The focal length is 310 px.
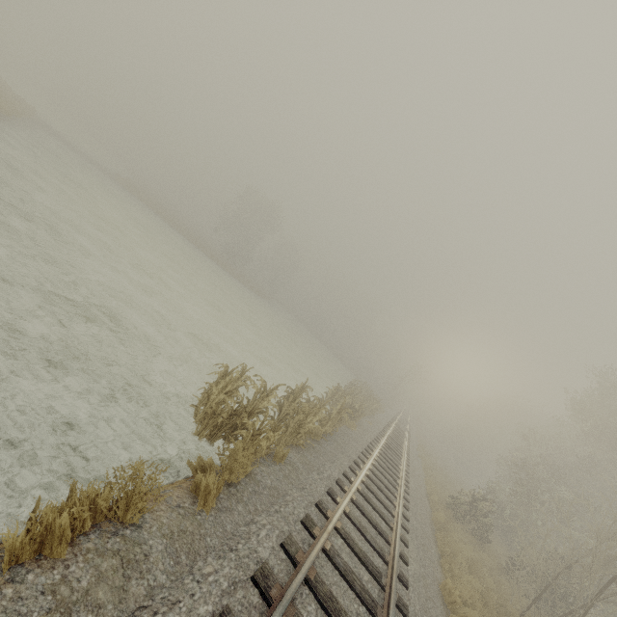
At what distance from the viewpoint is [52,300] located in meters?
7.54

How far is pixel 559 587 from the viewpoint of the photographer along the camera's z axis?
14.5 metres

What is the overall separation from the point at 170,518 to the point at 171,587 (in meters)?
0.86

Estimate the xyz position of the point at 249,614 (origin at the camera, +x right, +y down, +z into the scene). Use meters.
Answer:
(-0.69, 3.58, 3.61)

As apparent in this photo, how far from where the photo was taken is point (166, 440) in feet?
21.3

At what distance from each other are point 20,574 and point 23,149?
21.8 meters

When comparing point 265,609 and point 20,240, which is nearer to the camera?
point 265,609

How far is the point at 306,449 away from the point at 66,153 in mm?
30390

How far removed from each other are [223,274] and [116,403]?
3186 centimetres

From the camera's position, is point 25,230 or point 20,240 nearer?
point 20,240

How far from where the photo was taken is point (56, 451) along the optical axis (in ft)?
15.0

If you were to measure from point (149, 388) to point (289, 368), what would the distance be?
47.1 ft

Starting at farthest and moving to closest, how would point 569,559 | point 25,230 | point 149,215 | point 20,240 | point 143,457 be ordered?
point 149,215 → point 569,559 → point 25,230 → point 20,240 → point 143,457

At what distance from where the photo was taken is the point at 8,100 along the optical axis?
21688mm

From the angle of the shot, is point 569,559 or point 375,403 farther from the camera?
point 375,403

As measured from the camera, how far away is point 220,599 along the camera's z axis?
3.51 m

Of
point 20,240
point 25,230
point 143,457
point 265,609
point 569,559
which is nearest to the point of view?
point 265,609

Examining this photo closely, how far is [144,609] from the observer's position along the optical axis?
3014 mm

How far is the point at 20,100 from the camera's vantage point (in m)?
26.9

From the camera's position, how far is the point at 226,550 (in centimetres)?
422
